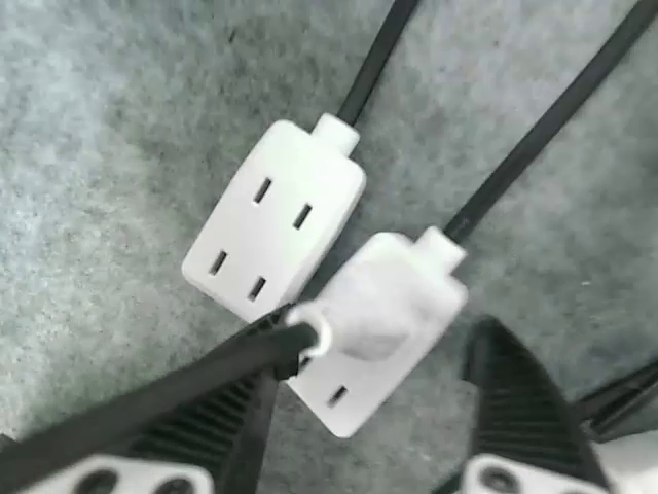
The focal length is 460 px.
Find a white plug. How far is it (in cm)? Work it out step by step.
Position in the image: (289, 201)
Edge pixels: (222, 304), (341, 120)
Size in pixels = sqrt((341 - 222)^2 + (304 - 120)^2) = 219 px
Real size: about 5.7 cm
Distance from the camera = focal length * real size / size in pixels = 460 * 5.7 / 219 = 12.0 cm
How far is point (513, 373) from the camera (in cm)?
10.1
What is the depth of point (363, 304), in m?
0.111
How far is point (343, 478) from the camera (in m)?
0.144
